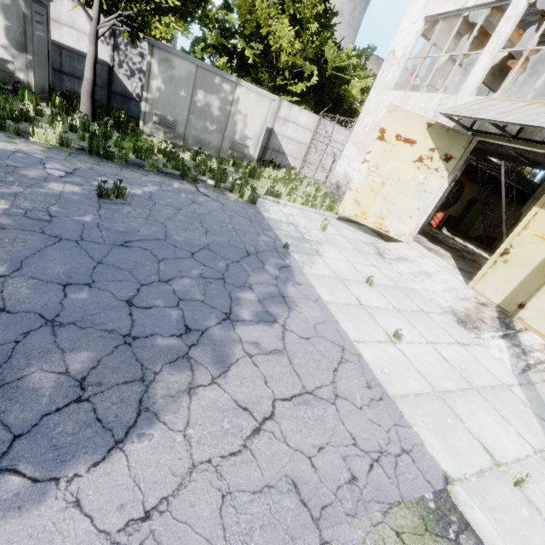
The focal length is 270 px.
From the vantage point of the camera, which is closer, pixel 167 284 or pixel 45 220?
pixel 167 284

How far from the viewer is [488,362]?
5504 mm

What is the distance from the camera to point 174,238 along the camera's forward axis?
522 cm

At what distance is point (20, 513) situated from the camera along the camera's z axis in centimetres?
167

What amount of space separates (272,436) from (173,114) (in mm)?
13314

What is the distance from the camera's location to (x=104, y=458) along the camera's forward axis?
2039 millimetres

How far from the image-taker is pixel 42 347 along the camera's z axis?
2.57m

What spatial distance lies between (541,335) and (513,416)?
371 cm

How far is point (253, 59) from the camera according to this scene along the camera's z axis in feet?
52.5

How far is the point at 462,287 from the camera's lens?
817cm

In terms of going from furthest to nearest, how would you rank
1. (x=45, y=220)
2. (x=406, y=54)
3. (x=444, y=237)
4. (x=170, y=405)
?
1. (x=444, y=237)
2. (x=406, y=54)
3. (x=45, y=220)
4. (x=170, y=405)

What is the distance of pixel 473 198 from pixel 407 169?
13.4 m

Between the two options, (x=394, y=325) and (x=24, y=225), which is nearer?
(x=24, y=225)

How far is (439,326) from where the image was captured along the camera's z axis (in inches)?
241

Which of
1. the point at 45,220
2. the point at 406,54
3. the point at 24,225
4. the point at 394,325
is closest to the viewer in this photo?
the point at 24,225

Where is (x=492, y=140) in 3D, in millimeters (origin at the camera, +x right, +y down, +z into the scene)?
(6690, -3998, 8281)

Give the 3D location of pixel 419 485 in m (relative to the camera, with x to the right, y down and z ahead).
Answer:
(1.48, 2.15, 2.74)

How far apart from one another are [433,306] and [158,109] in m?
12.8

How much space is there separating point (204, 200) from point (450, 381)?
693 cm

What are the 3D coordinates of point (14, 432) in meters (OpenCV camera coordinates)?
(-1.88, 1.16, 1.98)

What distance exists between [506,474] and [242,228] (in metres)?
6.18

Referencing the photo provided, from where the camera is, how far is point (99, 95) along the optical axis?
13.7 m

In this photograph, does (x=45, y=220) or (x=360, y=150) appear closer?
(x=45, y=220)
